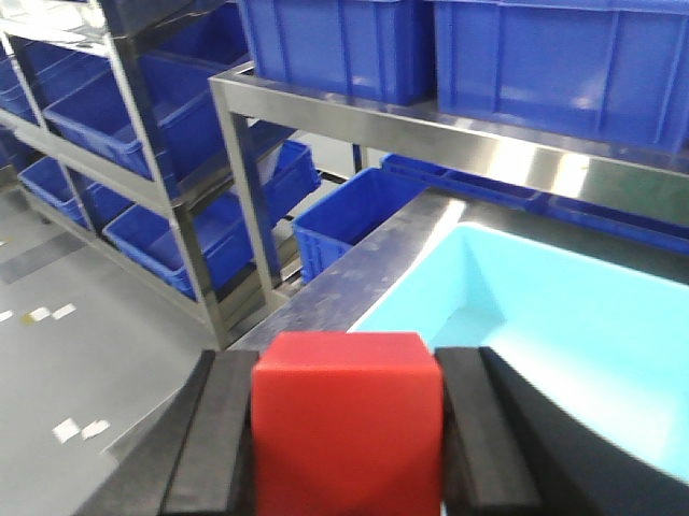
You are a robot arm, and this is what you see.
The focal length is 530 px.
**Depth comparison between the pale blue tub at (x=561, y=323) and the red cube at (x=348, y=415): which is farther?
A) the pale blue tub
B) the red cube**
A) the pale blue tub

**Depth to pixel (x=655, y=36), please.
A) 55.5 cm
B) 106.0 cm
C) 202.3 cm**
A) 55.5 cm

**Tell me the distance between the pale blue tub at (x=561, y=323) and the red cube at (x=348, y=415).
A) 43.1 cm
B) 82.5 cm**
A) 43.1 cm

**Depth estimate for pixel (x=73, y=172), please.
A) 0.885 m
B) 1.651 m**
B) 1.651 m

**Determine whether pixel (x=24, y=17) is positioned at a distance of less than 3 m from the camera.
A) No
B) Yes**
B) Yes

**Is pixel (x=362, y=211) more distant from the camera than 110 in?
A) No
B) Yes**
A) No

